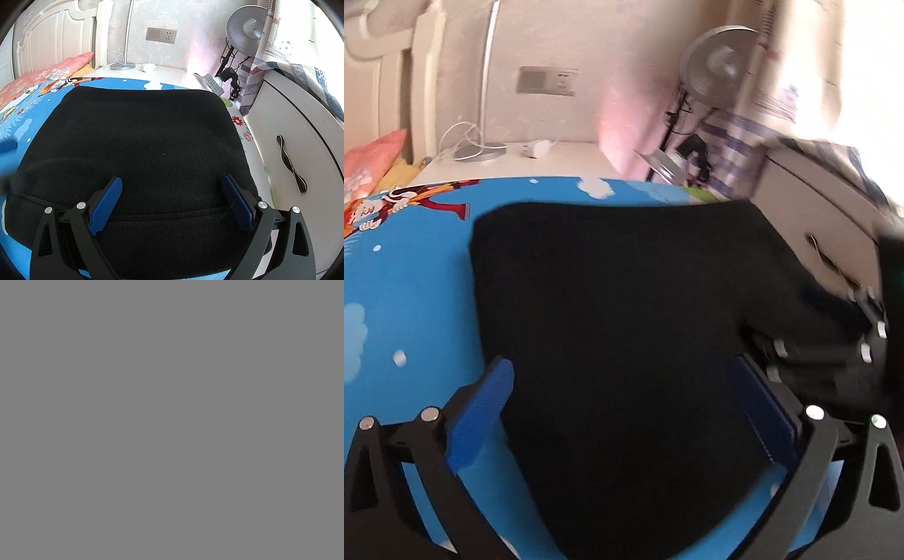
**Question:** If you measured from the camera, would the black pants seen at 137,137 or the nightstand seen at 163,75 be closer?
**Answer:** The black pants

**Question:** how far is it the nightstand seen at 163,75 to the black pants seen at 137,137
A rough figure will do. Say it as you would aloud.
**Answer:** Fifty-five centimetres

**Question:** Of the two, pixel 279,101 and pixel 126,193, which is closest to the camera?
**Answer:** Pixel 126,193

**Question:** which is nearer, pixel 174,195 or pixel 156,143
**Answer:** Pixel 174,195

**Question:** From the camera, how far is pixel 143,216? A rough figure will do. Say it as you would aloud.
**Answer:** Nine centimetres

**Question:** Report the depth value at pixel 144,168. A rough figure will do. Say it as you would aloud.
**Answer:** Twelve centimetres

